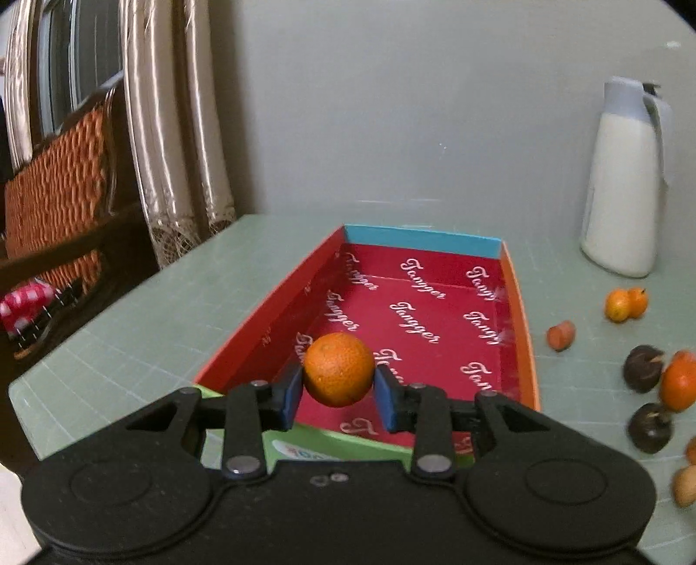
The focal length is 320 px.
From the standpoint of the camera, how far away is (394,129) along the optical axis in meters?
0.482

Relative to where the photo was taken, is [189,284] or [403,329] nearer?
[403,329]

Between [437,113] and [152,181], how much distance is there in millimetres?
531

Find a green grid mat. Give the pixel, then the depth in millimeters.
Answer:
(129,338), 280 millimeters

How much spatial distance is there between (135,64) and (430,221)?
0.644m

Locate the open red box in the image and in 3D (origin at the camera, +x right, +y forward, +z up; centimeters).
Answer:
[514, 304], at (12.1, 20.5, -0.8)

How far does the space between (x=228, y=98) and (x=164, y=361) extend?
55.3cm

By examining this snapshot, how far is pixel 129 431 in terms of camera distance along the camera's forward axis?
0.063 meters

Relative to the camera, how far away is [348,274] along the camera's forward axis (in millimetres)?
344

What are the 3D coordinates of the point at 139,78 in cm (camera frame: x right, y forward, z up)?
(-38.5, 42.3, 41.0)

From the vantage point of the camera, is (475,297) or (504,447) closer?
(504,447)

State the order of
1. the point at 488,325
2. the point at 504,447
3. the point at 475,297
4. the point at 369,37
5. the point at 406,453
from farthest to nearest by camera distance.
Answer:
the point at 369,37, the point at 475,297, the point at 488,325, the point at 406,453, the point at 504,447

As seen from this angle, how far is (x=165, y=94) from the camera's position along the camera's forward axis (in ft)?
1.447

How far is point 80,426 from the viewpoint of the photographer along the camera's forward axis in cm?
17.5

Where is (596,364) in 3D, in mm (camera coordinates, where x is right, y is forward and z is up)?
(210, 202, -59)

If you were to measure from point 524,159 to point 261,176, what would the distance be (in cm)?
49.2

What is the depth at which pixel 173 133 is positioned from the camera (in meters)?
0.482

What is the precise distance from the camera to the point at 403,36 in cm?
39.2

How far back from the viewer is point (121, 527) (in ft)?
0.111

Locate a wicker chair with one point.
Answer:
(55, 196)
